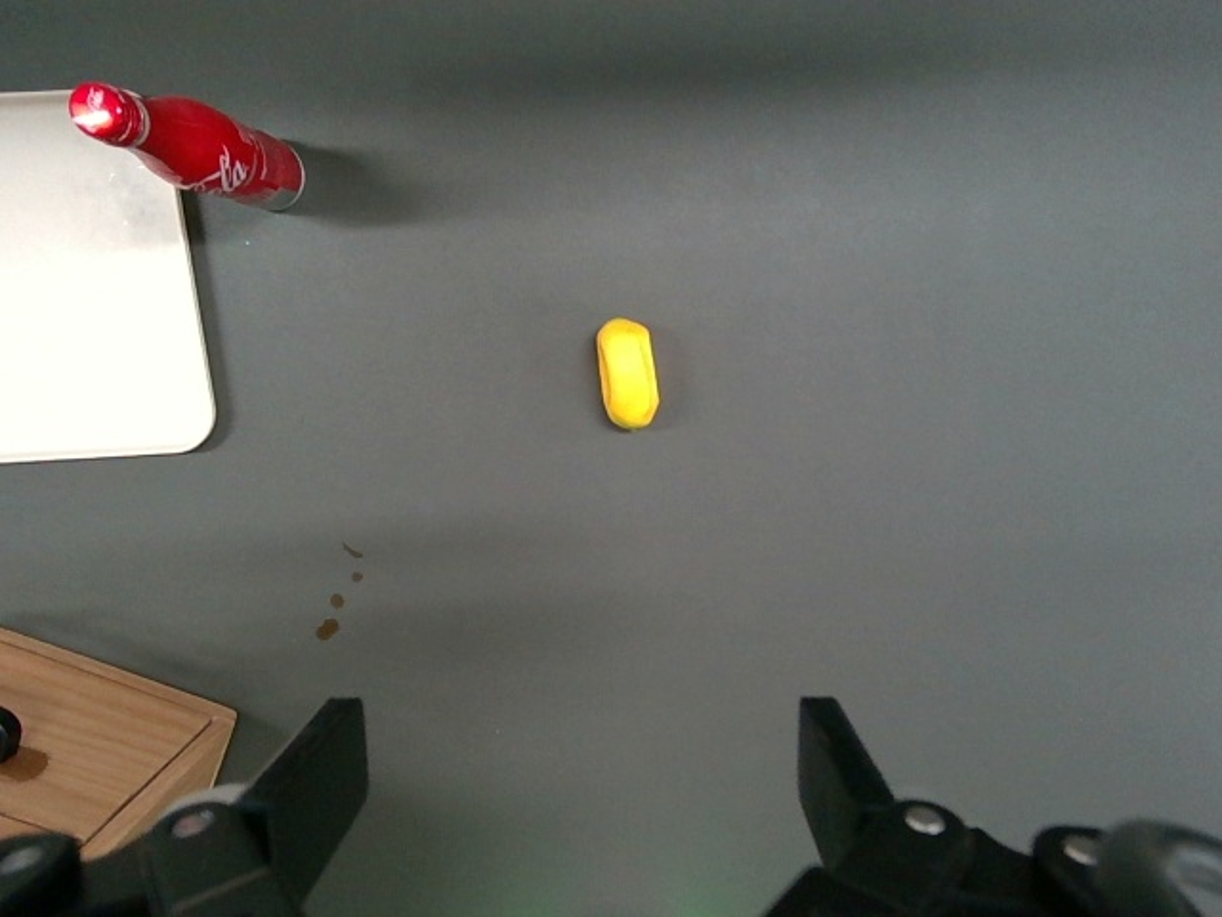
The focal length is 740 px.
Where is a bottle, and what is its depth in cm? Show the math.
Location: (188, 144)
Edge pixels: (168, 180), (203, 106)
Size in the image = √((203 − 168)² + (180 − 106)²) = 82 px
Physical size ≈ 5.0 cm
Distance = focal length × physical size / size in the image = 740 × 5.0 / 82 = 45.1 cm
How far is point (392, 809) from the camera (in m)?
0.647
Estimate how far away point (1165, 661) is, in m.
0.639
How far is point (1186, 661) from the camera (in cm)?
63.9
